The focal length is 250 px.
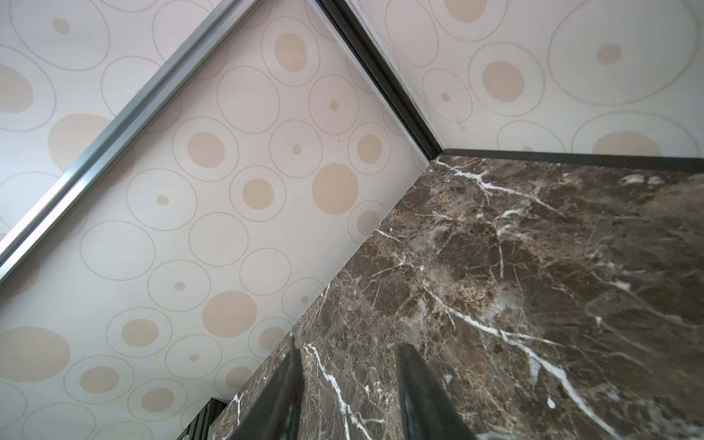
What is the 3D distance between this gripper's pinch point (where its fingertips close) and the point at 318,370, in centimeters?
33.5

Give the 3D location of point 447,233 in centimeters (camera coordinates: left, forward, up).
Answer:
(-14.3, 36.6, -2.3)

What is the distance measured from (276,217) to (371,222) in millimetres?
216

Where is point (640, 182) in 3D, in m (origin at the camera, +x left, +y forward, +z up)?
(-0.274, 0.233, 0.030)

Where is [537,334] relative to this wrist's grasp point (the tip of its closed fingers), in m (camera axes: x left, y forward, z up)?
(-0.165, 0.124, -0.047)

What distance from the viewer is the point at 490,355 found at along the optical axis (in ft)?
0.765

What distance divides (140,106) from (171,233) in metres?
0.201

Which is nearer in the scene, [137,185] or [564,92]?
[564,92]

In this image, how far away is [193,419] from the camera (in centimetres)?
55.2

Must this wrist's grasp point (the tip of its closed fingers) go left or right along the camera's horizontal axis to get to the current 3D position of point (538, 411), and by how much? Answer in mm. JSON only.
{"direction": "right", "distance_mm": 144}

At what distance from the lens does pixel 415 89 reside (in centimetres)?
47.9

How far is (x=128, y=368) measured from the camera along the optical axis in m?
0.483

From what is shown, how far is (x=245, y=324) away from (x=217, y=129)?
37.9 cm

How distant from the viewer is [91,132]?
38.3 cm

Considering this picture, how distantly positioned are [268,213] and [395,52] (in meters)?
0.371

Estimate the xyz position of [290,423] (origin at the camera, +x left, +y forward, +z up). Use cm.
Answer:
(1.8, 7.5, -5.9)

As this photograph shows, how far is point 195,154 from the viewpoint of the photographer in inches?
17.14

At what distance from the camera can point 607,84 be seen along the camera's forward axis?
0.810 feet

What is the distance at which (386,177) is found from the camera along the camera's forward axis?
1.869 feet

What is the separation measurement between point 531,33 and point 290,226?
0.460 meters

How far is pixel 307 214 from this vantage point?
52.8 cm

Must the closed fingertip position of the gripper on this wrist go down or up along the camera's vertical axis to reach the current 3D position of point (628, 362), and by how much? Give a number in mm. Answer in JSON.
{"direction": "down", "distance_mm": 45}

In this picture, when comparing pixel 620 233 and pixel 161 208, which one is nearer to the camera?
pixel 620 233

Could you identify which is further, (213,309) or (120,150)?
(213,309)

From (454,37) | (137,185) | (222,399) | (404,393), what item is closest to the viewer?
(404,393)

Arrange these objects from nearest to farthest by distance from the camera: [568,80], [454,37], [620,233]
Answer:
[620,233] → [568,80] → [454,37]
